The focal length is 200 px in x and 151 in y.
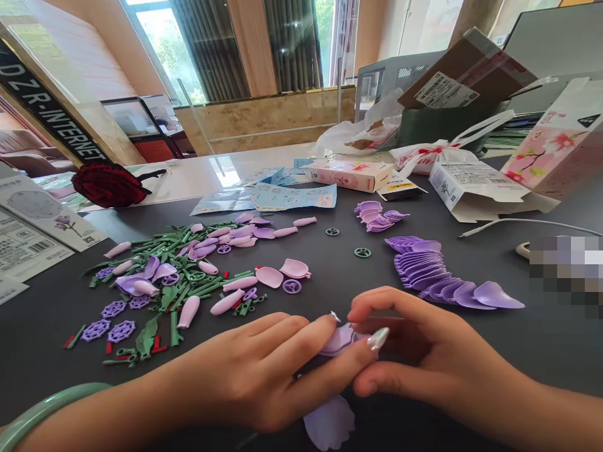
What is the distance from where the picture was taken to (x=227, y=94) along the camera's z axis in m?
2.10

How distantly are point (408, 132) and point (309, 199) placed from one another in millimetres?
479

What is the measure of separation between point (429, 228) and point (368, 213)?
10.3 centimetres

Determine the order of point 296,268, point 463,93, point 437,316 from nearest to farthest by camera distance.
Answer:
point 437,316
point 296,268
point 463,93

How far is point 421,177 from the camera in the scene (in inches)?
20.11

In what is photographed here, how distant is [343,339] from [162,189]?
2.949 ft

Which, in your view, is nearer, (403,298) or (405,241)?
(403,298)

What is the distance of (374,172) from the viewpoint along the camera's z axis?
43.7 centimetres

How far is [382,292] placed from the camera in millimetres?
151

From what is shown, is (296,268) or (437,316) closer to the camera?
(437,316)

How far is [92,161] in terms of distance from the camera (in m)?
2.41

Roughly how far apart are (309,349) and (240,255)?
23.5cm

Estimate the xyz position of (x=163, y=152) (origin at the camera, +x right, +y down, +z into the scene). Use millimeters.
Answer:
(-2182, -1537, 3004)

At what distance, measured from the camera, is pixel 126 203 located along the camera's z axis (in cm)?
52.5

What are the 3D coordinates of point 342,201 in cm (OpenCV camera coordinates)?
(8.9, -7.1, 44.4)

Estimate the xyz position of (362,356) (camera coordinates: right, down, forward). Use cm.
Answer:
(3.7, 10.7, 12.4)

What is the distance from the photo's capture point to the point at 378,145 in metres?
0.78

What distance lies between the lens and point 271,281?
0.26m

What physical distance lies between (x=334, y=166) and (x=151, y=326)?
0.52 m

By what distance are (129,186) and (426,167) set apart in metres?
0.77

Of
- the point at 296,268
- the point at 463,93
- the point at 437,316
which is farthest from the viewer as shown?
the point at 463,93

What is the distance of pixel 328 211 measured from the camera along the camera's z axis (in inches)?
16.38
